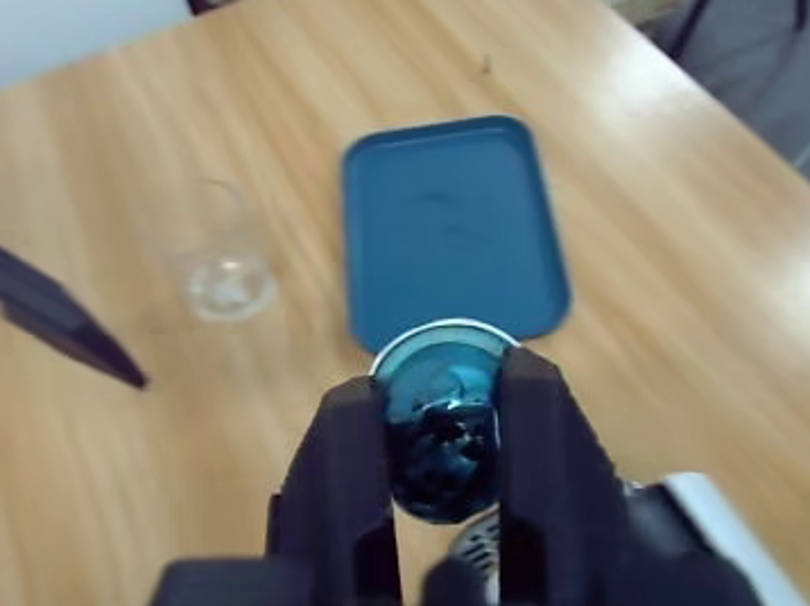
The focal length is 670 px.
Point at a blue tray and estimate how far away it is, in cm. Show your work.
Position in the image: (446, 211)
Endpoints: (348, 241), (553, 223)
Size in the image = √((553 − 348)² + (241 − 223)²) = 206 px
Actual size ≈ 16.7 cm
Distance from the camera = focal length × actual size ÷ size in the image = 670 × 16.7 ÷ 206 = 54.3 cm
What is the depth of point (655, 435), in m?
0.45
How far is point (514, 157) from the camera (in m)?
0.58
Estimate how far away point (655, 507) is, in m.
0.21
